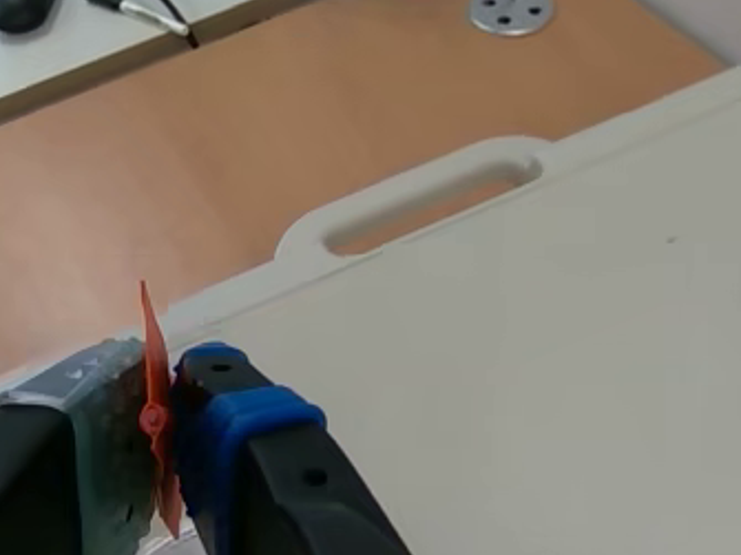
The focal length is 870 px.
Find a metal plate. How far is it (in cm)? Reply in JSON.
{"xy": [501, 12], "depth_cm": 77.8}
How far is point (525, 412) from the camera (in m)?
0.31
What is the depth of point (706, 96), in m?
0.38
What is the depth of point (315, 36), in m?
0.80
